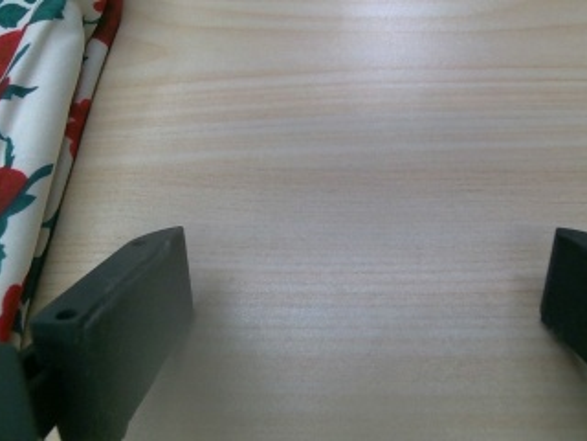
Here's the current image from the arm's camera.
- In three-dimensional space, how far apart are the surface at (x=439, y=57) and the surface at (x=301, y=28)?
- 0.052 m
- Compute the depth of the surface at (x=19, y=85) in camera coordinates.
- 0.116 m
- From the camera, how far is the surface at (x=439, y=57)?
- 0.136 m
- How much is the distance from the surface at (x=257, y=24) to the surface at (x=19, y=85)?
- 0.080 m
